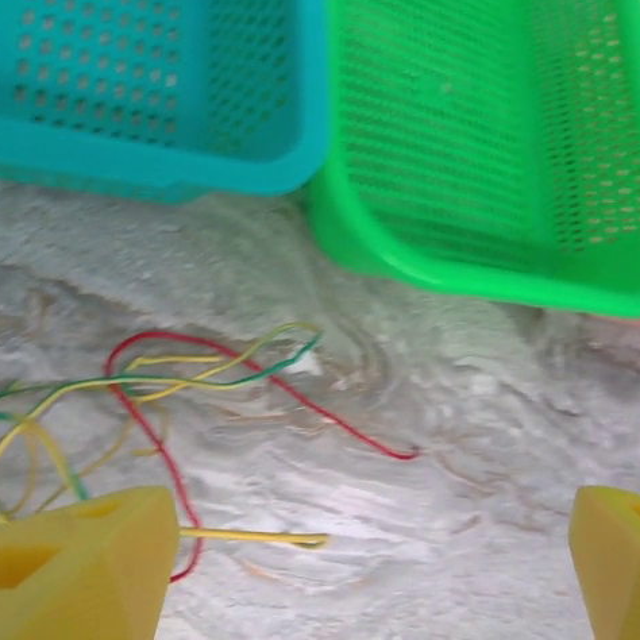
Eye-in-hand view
Query: Before grasping the green basket at (498, 168), does the gripper need to go left? Return a boolean.
Result: False
Query: Side offset from my fingertips to the teal basket at (157, 96)?
Result: Should be 12.2 cm left.
Query: wrist camera vertical offset from the tool axis to the teal basket at (157, 96)
Result: 5.6 cm up in the tool frame.
Query: Give the depth of the green basket at (498, 168) relative to the camera.
Result: The camera is 41.4 cm from the green basket at (498, 168).
Query: Determine if the end effector, advanced 20 cm along its pointing direction, would still be short of the teal basket at (157, 96). Return a boolean.
Result: True
